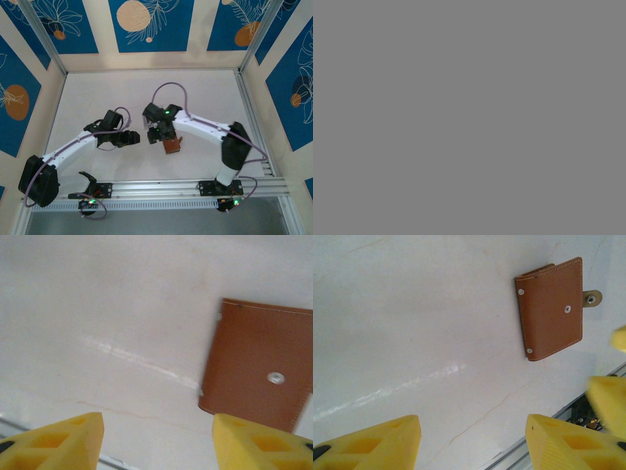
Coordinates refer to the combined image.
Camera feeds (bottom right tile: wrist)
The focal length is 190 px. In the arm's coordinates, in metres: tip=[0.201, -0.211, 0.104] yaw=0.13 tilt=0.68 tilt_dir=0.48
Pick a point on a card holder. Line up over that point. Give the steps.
Card holder: pixel (551, 308)
Spot straight below the gripper: (409, 375)
Error right in the picture: about 0.164 m
Error up in the picture: about 0.052 m
Picture right, in the arm's axes = (cos(yaw), sin(yaw)) = (cos(0.13), sin(0.13)) = (0.992, 0.130)
Picture up, in the arm's axes = (-sin(yaw), cos(yaw)) = (-0.130, 0.992)
Move = error right * picture right + error up * picture up = 0.164 * (0.992, 0.130) + 0.052 * (-0.130, 0.992) = (0.156, 0.073) m
Goal = tip + move = (0.201, -0.211) + (0.156, 0.073) = (0.357, -0.138) m
Distance to move = sqrt(0.156^2 + 0.073^2) = 0.172 m
Already lined up (within 0.02 m)? 0.172 >= 0.02, so no
